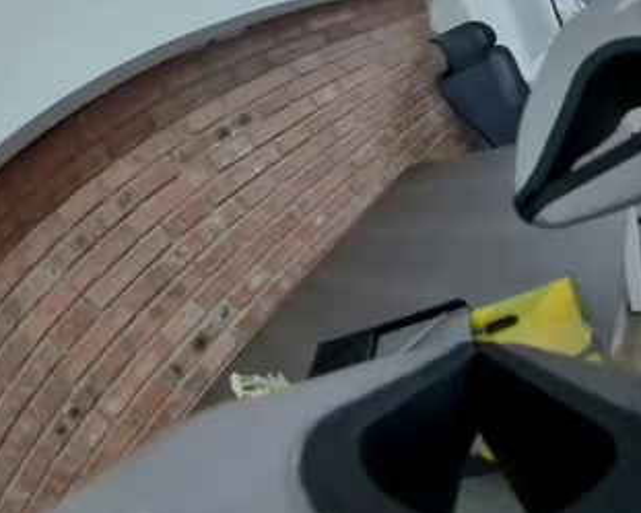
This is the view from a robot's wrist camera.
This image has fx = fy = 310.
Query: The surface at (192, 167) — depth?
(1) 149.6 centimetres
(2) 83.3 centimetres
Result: 2
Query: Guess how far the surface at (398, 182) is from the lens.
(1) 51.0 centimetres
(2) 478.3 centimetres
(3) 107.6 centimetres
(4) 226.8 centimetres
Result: 3
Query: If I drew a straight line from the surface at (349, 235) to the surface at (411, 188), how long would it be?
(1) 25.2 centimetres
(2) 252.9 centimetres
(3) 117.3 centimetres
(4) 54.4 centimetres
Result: 1
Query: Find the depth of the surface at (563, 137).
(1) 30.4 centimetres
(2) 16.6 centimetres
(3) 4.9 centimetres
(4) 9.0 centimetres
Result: 4
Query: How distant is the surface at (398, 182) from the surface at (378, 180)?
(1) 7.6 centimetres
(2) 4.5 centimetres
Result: 1
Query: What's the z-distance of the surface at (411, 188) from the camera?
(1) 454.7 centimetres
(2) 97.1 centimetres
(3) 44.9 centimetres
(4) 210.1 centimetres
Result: 2
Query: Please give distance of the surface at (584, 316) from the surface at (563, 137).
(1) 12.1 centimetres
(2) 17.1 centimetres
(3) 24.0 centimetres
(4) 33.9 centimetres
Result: 4
